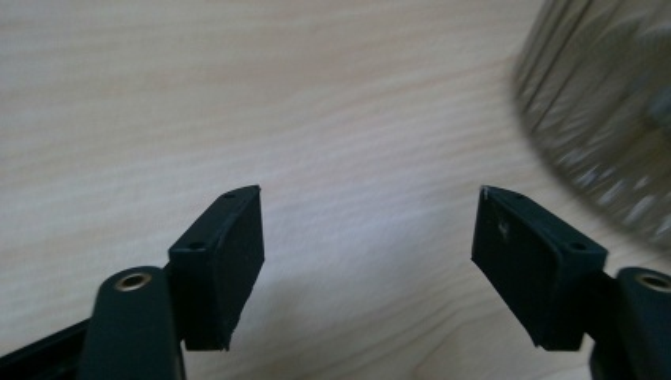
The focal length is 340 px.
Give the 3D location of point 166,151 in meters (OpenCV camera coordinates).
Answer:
(-0.073, -0.017, 0.148)

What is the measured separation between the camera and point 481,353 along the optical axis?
0.108m

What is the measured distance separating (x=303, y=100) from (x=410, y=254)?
0.089m

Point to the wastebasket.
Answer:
[608, 119]

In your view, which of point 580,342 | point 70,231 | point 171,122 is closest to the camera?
point 580,342

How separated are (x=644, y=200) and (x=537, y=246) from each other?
0.298 ft

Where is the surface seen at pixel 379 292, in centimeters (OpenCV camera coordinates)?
(1.5, 3.5, 11.8)

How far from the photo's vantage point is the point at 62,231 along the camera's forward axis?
12.8 cm

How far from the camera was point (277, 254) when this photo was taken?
124 millimetres

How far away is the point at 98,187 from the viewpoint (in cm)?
13.8

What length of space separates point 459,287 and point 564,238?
0.055m

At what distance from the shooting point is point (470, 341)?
11.0 cm

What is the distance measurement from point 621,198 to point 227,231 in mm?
148

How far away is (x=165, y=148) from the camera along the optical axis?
0.149 m

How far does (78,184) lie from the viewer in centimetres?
13.9

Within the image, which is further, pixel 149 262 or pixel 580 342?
pixel 149 262

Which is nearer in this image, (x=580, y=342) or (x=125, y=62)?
(x=580, y=342)

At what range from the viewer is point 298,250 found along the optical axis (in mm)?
125
